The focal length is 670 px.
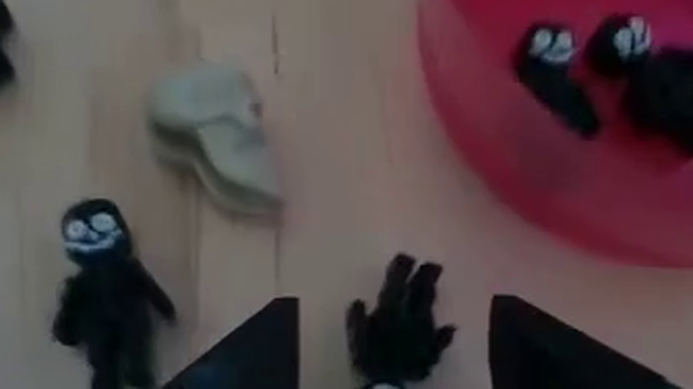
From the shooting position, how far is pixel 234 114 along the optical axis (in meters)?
0.127

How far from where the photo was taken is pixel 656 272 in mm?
143

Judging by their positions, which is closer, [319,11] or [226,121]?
[226,121]

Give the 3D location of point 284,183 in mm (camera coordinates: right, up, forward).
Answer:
(-13, 2, 140)

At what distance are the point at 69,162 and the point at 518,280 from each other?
9.5 centimetres

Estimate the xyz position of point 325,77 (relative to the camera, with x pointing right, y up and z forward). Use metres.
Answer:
(-0.005, 0.026, 0.151)

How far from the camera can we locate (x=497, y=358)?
0.331 ft

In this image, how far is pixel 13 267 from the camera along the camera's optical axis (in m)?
0.127

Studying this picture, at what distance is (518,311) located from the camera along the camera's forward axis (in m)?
0.100

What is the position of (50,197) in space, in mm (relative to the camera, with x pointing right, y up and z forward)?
(-59, -1, 133)

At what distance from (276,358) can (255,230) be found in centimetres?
5.5

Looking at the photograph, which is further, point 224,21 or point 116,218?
point 224,21

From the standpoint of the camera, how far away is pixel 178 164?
0.448ft

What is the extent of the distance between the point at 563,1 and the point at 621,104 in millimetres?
32

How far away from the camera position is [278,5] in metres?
0.157

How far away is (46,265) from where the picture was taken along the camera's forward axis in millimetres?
128

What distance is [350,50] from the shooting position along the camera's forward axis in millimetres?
154

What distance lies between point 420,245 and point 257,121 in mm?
41

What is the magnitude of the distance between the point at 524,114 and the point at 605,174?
15 millimetres

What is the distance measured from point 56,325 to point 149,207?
2.9cm
